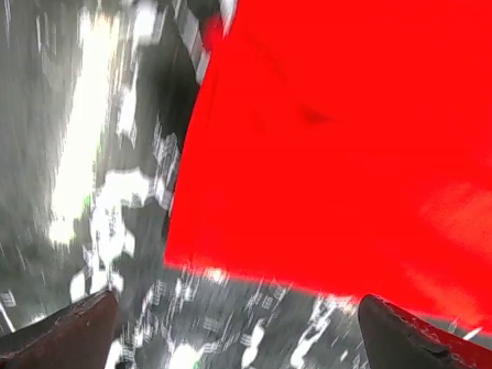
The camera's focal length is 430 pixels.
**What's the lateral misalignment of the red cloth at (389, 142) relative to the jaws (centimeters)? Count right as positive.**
7.6

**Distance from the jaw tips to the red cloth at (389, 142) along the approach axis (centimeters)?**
10.2

